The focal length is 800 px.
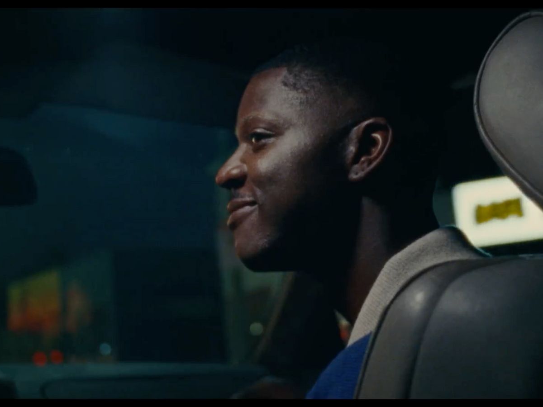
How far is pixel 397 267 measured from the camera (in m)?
1.52

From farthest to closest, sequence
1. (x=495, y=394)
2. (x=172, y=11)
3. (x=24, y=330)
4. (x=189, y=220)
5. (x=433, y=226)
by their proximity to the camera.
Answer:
(x=189, y=220) → (x=24, y=330) → (x=172, y=11) → (x=433, y=226) → (x=495, y=394)

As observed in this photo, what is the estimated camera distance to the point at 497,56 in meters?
1.49

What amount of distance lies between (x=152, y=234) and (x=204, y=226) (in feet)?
1.19

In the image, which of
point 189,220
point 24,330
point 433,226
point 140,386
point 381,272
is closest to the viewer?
point 381,272

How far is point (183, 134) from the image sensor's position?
326cm

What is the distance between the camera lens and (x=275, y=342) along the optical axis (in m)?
3.25

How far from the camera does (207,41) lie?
2516mm

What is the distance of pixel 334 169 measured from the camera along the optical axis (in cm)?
190

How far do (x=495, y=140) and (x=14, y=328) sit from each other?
17.4ft

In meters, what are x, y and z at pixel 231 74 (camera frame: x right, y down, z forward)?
(-0.14, -0.44, 2.71)

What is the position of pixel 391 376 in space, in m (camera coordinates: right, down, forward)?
(0.18, 0.26, 1.22)

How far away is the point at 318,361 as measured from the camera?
316 centimetres

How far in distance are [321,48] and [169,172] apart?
236cm

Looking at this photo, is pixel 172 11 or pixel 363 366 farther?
pixel 172 11

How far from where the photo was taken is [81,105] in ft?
8.90

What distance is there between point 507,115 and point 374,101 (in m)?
0.52

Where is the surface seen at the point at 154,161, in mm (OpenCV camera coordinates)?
(-625, -225, 4307)

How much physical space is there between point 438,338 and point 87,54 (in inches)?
68.5

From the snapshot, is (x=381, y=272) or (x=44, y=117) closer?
(x=381, y=272)

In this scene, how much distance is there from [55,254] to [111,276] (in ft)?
12.5

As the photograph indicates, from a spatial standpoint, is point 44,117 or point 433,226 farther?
point 44,117

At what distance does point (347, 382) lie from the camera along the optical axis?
1.42 meters
